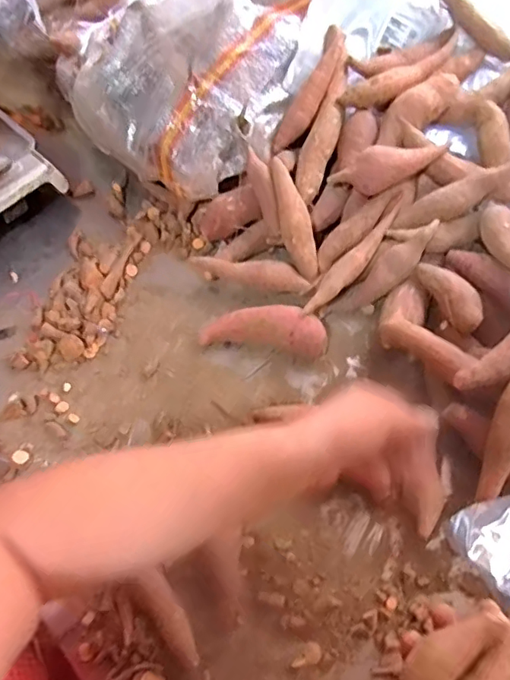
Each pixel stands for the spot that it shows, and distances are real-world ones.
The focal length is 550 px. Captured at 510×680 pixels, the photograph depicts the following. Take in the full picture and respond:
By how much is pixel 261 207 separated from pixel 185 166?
0.106 m

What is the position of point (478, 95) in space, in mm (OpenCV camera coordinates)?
(285, -308, 731)

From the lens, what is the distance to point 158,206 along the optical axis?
0.769m

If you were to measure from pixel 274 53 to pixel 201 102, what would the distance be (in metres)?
0.113

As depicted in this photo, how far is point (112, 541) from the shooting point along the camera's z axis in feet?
1.120

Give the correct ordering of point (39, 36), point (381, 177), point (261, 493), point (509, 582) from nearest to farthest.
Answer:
point (261, 493), point (509, 582), point (381, 177), point (39, 36)

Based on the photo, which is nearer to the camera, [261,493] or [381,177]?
[261,493]

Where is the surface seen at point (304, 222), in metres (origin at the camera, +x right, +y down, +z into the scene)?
(0.059, -0.136, 0.665)

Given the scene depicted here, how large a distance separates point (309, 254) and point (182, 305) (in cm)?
17.4

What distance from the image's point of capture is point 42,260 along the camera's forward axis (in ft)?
2.486

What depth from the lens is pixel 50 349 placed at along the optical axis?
0.687 metres

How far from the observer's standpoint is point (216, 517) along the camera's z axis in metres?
0.368

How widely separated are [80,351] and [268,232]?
0.277 meters

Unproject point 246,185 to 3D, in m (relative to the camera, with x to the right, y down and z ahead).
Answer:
(-0.010, -0.190, 0.711)

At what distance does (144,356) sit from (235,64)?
1.218 ft

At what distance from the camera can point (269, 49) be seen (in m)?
0.717

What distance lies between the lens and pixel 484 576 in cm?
48.5

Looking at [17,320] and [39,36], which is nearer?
[17,320]

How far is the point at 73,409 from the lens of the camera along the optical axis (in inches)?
25.76

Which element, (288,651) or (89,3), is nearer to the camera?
(288,651)

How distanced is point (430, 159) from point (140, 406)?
445 mm

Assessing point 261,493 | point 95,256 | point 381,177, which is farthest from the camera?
point 95,256

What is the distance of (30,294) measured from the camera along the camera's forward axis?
73.6cm
